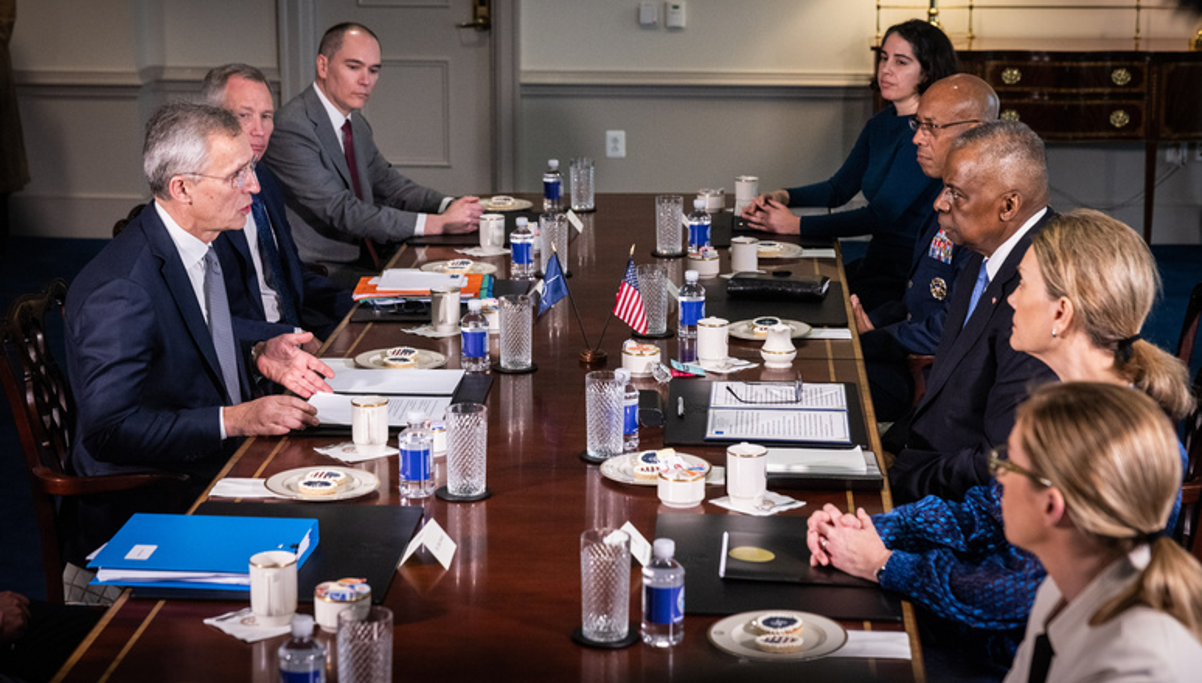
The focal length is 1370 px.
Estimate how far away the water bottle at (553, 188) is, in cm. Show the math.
Edges: (551, 158), (553, 211)
Physical span ~ 19.5 cm
Span in pixels = sqrt((553 - 551)**2 + (211 - 158)**2) = 53 px
Distance = focal length * physical span / span in pixels = 1370 * 19.5 / 53 = 504.1 cm
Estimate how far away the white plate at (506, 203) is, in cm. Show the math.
Edges: (480, 203), (533, 205)
Physical span ~ 19.6 cm
Span in pixels = sqrt((533 - 480)**2 + (205 - 203)**2) = 53 px
Distance = focal length * physical span / span in pixels = 1370 * 19.6 / 53 = 506.6 cm
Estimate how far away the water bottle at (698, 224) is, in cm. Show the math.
Edges: (698, 195), (698, 252)
Physical span ~ 17.9 cm
Span in pixels = 252 - 195 = 57 px
Distance = focal length * physical span / span in pixels = 1370 * 17.9 / 57 = 430.2 cm
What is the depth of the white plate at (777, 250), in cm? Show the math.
Edges: (757, 249), (803, 249)
Physical span ~ 14.8 cm
Span in pixels = 803 - 757 = 46 px
Distance = focal length * physical span / span in pixels = 1370 * 14.8 / 46 = 440.8 cm
